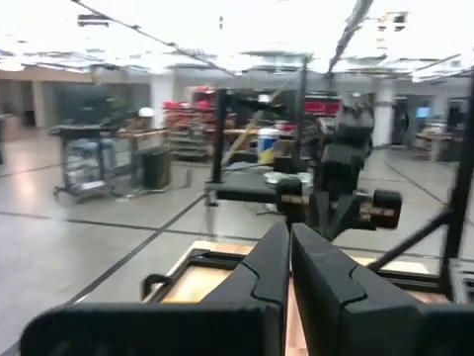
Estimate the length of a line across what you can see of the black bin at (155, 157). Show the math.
Real size ≈ 37.3 cm
Edges: (142, 168), (170, 168)
Size in the image = 170 − 142 = 28 px
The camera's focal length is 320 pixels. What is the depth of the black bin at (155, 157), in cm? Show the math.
Depth = focal length × real size / size in the image = 320 × 37.3 / 28 = 426.3 cm
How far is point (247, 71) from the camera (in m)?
4.754
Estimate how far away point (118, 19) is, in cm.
455.0
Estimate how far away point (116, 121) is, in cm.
470.0
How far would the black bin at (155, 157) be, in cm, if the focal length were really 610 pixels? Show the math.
Depth = focal length × real size / size in the image = 610 × 37.3 / 28 = 812.6 cm
